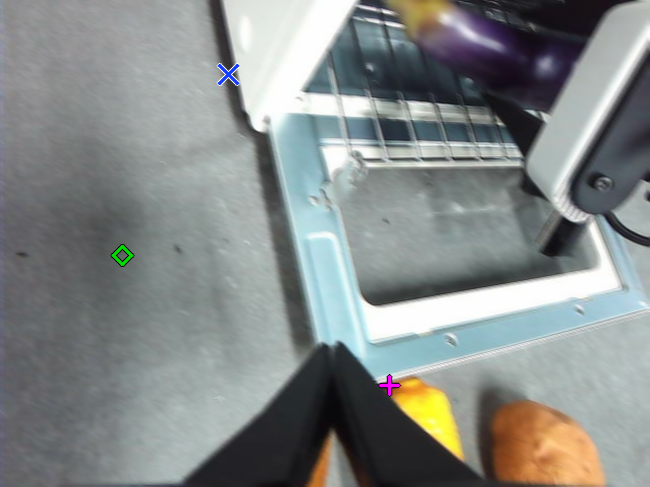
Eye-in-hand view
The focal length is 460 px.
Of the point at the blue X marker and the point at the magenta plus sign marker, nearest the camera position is the point at the magenta plus sign marker.
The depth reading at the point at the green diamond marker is 252 millimetres.
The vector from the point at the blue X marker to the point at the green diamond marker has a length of 149 millimetres.
